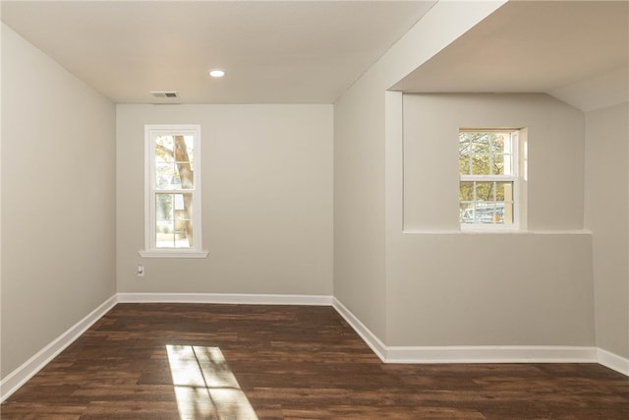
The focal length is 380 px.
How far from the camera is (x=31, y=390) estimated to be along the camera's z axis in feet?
8.43

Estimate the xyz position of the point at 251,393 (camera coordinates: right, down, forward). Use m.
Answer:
(-0.43, 1.24, 2.55)

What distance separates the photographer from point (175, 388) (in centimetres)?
262

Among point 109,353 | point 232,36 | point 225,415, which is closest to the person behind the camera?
point 225,415

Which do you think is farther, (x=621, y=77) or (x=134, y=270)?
(x=134, y=270)

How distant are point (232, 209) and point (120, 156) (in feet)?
4.94

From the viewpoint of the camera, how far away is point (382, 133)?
313 cm

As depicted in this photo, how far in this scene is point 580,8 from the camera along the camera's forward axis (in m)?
1.71

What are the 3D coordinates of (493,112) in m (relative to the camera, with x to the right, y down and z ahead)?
(1.49, -0.81, 3.15)

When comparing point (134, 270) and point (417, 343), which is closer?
point (417, 343)

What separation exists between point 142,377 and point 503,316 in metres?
2.84

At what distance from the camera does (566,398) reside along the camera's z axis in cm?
254

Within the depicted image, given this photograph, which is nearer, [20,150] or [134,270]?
[20,150]

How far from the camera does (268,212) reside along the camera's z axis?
4.71 meters

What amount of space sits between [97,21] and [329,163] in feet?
9.25

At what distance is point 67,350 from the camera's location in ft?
10.7

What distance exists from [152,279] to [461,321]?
11.8 ft

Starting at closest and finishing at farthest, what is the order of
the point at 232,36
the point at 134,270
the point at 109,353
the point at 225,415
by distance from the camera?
the point at 225,415, the point at 232,36, the point at 109,353, the point at 134,270

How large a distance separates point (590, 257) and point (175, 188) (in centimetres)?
438

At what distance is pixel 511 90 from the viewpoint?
303 cm

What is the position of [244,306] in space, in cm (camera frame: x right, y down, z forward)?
(-85, 117, 460)

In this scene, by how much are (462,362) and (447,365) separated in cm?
14

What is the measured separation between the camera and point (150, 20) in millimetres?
2455
